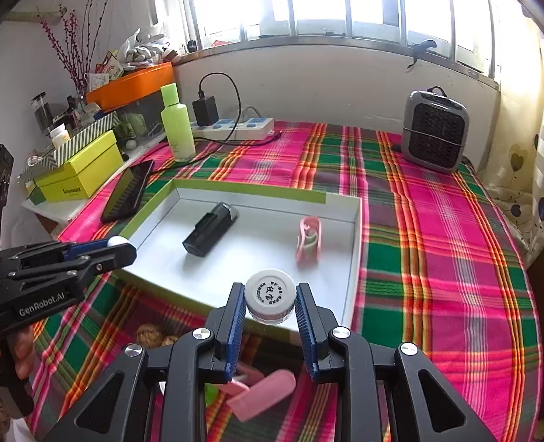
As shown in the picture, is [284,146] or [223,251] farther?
[284,146]

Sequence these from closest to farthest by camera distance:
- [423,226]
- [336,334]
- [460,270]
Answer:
[336,334]
[460,270]
[423,226]

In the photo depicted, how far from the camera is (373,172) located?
0.323 metres

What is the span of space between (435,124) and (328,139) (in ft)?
0.700

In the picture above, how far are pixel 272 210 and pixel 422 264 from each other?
18.0 cm

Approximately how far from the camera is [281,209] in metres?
0.262

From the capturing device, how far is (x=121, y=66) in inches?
15.21

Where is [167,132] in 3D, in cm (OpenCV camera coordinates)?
(-19.4, -16.9, 37.1)

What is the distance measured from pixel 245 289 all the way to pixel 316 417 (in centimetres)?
10.9

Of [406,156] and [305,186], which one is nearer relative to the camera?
[305,186]

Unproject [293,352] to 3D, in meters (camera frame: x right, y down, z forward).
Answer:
(0.016, 0.099, 0.150)

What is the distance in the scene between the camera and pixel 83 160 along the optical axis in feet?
1.125

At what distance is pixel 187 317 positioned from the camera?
0.585ft

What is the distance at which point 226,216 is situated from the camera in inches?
9.62

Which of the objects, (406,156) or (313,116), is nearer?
(406,156)

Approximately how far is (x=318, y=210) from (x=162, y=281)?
183mm

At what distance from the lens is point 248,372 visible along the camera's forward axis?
13.1cm

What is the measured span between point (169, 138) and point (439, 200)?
467 mm

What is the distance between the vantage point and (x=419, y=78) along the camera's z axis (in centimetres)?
39.1

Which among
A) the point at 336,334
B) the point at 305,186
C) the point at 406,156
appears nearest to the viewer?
the point at 336,334

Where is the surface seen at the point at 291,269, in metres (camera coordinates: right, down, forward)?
(0.019, 0.045, 0.207)

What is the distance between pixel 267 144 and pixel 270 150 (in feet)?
0.139

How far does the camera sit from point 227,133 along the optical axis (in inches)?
17.57
